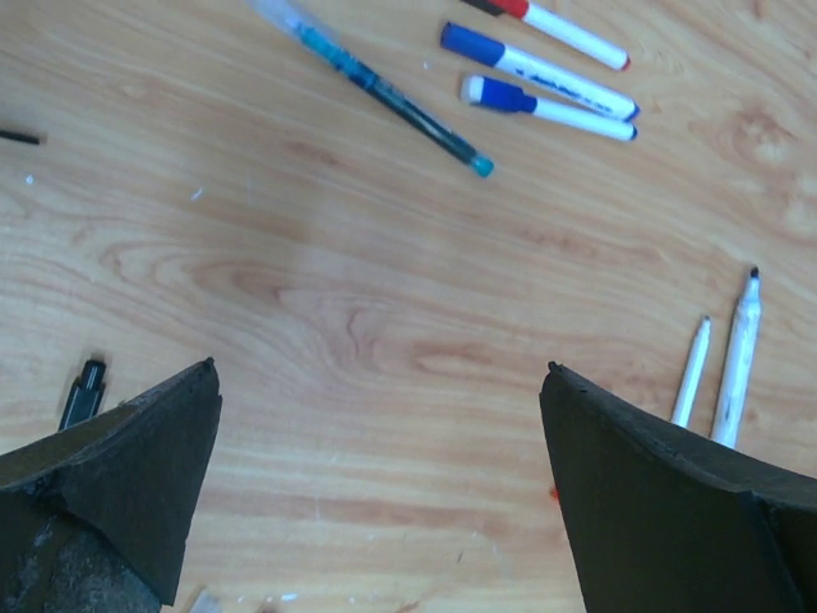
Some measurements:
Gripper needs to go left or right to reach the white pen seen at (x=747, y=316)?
right
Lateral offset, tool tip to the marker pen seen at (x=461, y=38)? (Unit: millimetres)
right: 36 mm
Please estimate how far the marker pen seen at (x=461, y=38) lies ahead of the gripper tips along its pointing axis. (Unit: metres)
roughly 0.185 m
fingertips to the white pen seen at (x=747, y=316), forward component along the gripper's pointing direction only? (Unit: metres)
roughly 0.150 m
